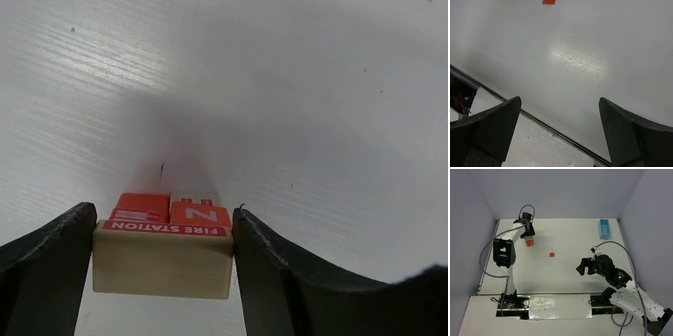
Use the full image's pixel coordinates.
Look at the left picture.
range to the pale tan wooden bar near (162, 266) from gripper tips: 2.2cm.
